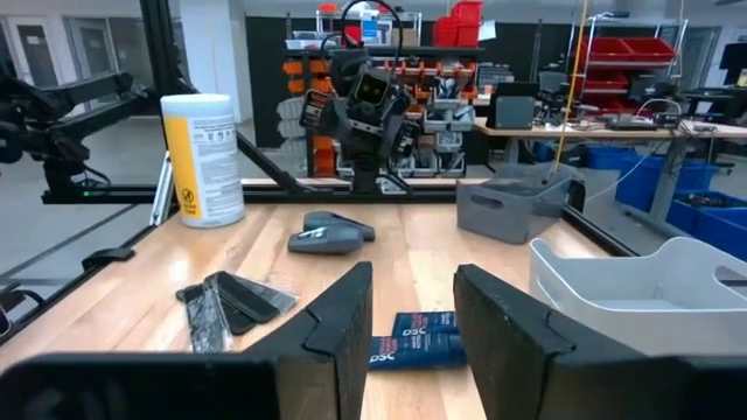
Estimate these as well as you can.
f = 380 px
Along the gripper's own axes, the dark blue tube at pixel (x=424, y=350) is offset from the fingertips by 0.032 m to the right, 0.176 m down and 0.173 m forward.
